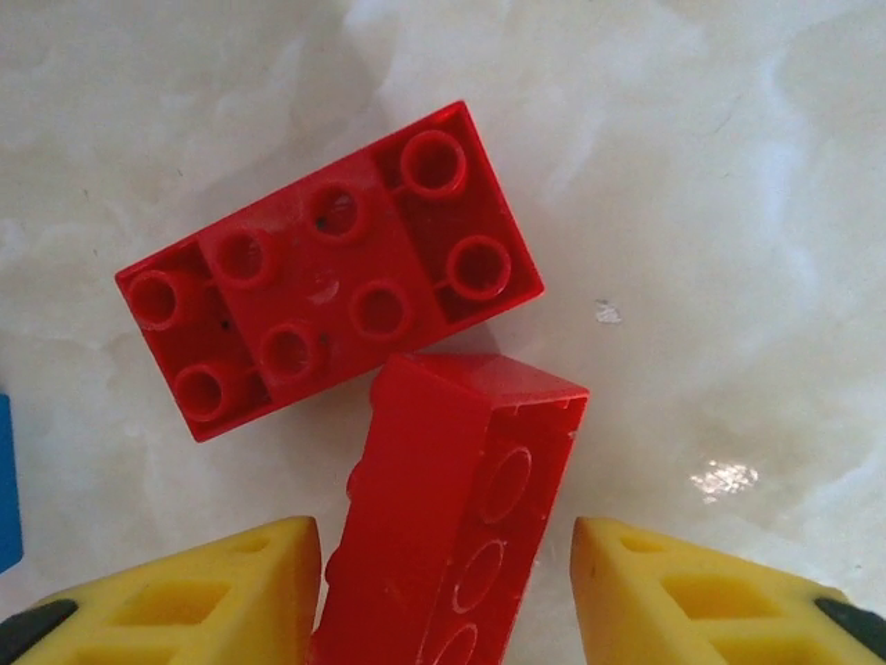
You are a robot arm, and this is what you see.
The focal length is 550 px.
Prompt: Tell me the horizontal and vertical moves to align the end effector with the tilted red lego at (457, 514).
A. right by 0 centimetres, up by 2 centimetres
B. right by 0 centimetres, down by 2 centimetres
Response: A

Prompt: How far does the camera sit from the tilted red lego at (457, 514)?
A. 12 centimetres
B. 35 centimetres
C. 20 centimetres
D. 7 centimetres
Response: D

